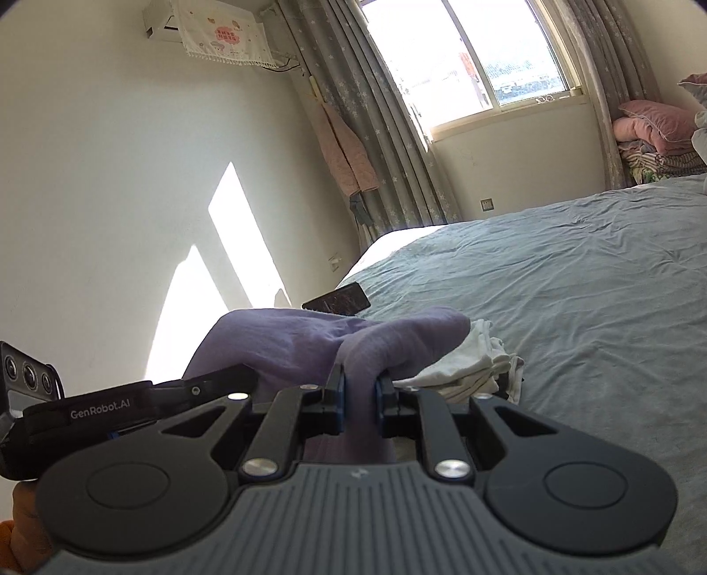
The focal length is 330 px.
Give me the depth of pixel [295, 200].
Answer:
2.13 m.
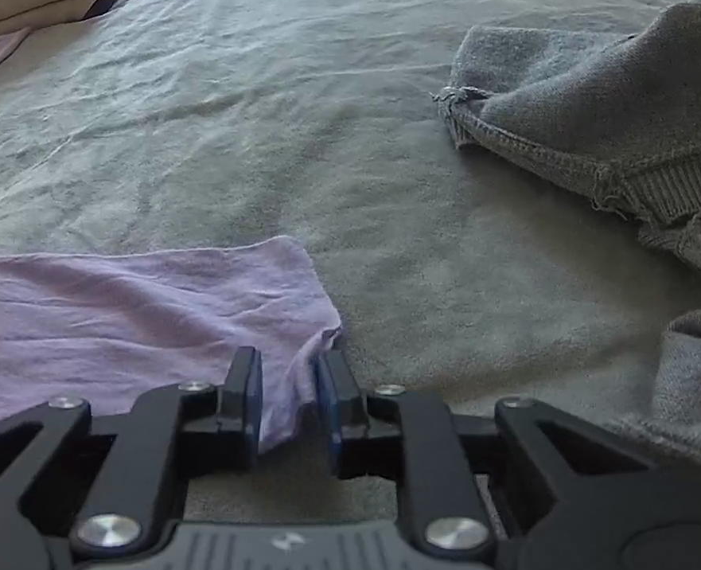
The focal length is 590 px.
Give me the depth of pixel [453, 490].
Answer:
0.07 m.
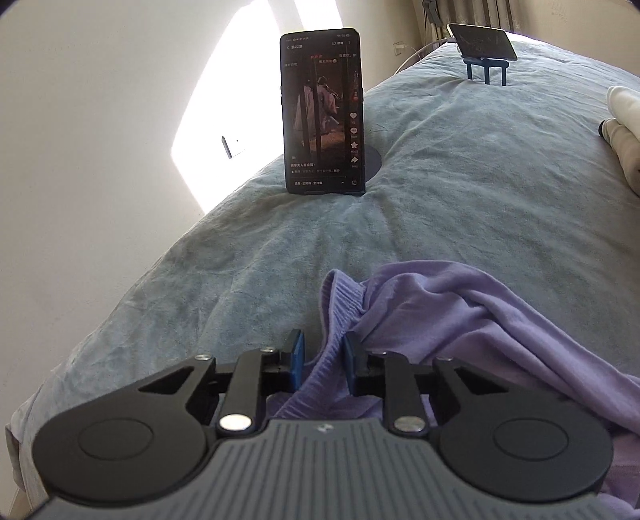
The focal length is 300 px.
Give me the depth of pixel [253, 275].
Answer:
0.21 m.
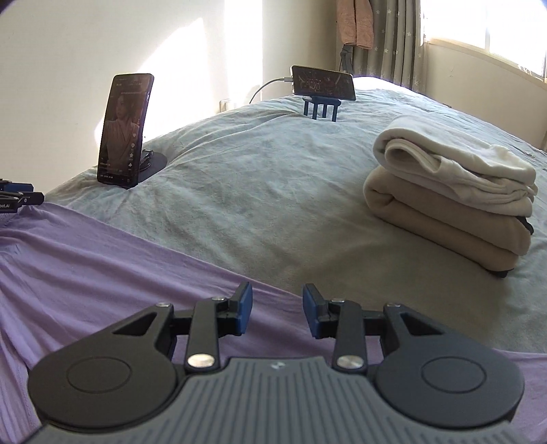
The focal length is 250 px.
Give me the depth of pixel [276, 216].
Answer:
0.25 m.
